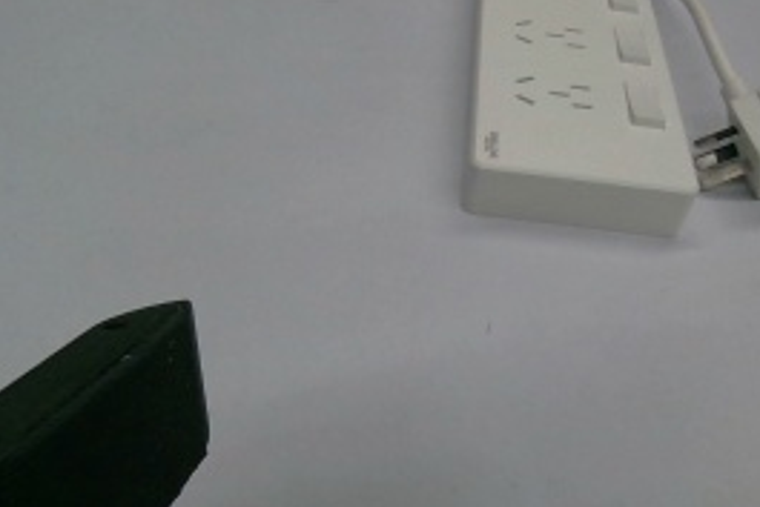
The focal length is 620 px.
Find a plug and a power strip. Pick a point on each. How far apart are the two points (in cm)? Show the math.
Plug: at (749, 150), depth ≈ 24.7 cm
Power strip: at (580, 158), depth ≈ 23.1 cm
Difference in the image plane ≈ 7.1 cm
Depth difference = 24.7 - 23.1 = 1.6 cm
Straight-line distance = sqrt(difference in the image plane^2 + depth difference^2) = sqrt(7.1^2 + 1.6^2) = 7.3 cm
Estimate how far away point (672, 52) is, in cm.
32.5
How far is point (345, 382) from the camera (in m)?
0.195
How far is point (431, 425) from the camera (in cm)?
19.0
